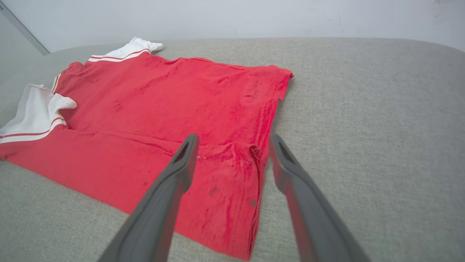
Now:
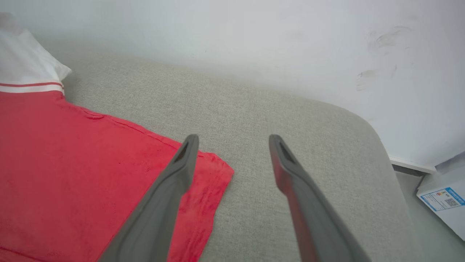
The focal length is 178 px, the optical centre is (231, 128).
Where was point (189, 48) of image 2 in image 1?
[232, 25]
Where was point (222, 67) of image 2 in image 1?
[267, 36]
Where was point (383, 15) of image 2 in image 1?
out of view
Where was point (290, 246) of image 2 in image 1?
[389, 172]
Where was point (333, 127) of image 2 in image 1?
[415, 56]
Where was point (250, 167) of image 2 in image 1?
[320, 101]
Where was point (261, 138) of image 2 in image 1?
[327, 75]
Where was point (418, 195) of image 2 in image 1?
out of view
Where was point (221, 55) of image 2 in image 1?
[264, 23]
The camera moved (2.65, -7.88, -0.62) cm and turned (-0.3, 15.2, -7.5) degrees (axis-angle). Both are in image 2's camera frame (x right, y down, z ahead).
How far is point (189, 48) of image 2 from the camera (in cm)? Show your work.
Same point in image 1: (232, 25)
Lens distortion: small
Without the rotation = (232, 25) rotated by (0.3, -15.2, 7.5) degrees = (198, 19)
Shift in y = 19 − 48 = -29 px
Pixels from centre = 19 − 128 = -109 px
Depth = (focal length × move down − pixels from centre × move ahead) ÷ shift = (178 × (-7.88) − (-109) × (-0.62)) ÷ (-29) = (-1402.64 − 67.58) ÷ (-29) = -1470.22 ÷ (-29) = 50.7 cm
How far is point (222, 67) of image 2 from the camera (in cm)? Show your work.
Same point in image 1: (267, 36)
Lens distortion: small
Without the rotation = (267, 36) rotated by (0.3, -15.2, 7.5) degrees = (231, 40)
Shift in y = 40 − 67 = -27 px
Pixels from centre = 40 − 128 = -88 px
Depth = (focal length × move down − pixels from centre × move ahead) ÷ shift = (178 × (-7.88) − (-88) × (-0.62)) ÷ (-27) = (-1402.64 − 54.56) ÷ (-27) = -1457.2 ÷ (-27) = 54.0 cm
